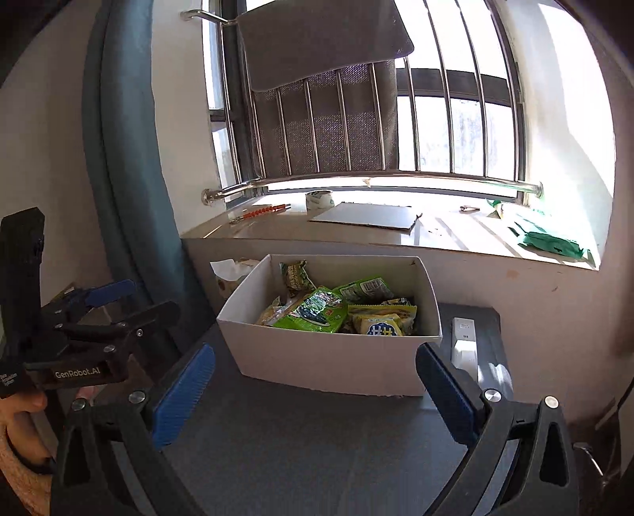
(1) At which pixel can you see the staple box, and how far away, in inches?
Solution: I don't see a staple box.
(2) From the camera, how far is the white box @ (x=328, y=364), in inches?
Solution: Approximately 11.4 in.
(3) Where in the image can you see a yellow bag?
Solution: (x=382, y=324)
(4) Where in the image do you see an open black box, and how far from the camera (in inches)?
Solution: The camera can't see the open black box from here.
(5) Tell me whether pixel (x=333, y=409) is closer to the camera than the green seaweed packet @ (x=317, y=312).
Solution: yes
